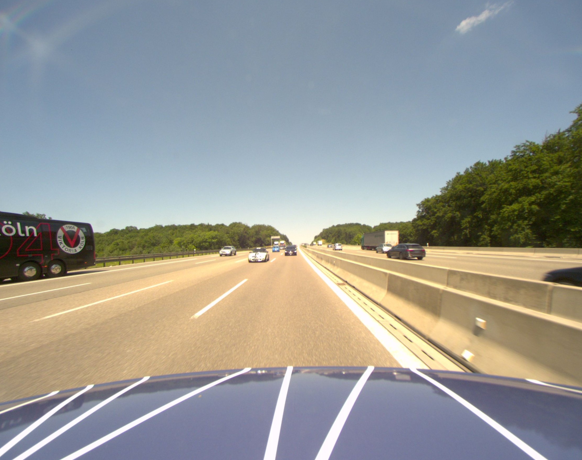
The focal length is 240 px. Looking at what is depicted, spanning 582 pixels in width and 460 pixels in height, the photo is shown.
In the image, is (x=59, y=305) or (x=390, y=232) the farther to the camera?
(x=390, y=232)

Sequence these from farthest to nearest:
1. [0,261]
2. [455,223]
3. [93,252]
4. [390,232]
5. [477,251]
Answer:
[455,223] > [390,232] > [477,251] > [93,252] > [0,261]

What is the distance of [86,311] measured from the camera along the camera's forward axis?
6.47m

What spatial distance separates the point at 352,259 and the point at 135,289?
1254 centimetres

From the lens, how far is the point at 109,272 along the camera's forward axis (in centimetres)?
1711

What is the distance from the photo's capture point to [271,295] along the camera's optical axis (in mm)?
7962

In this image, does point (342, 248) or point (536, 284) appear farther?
point (342, 248)

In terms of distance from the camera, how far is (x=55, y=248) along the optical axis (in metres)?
14.0

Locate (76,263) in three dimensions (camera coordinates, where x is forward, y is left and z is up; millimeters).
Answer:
(15129, 13768, -2158)

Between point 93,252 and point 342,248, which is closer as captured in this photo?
point 93,252

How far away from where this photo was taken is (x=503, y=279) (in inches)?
397

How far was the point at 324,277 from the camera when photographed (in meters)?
11.9

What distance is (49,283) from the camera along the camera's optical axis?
1234 cm

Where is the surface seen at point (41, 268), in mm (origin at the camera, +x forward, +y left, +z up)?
(13077, 13848, -2146)

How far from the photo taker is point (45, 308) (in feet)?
22.3

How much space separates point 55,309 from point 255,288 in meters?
5.98

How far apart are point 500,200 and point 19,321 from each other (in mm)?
65680

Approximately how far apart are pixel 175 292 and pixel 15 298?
5636mm

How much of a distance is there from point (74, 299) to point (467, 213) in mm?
75600

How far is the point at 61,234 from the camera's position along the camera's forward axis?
566 inches

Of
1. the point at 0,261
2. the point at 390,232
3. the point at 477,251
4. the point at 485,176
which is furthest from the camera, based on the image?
the point at 485,176

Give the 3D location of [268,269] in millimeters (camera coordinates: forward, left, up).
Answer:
(16384, 1579, -2786)

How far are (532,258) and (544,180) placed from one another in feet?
102
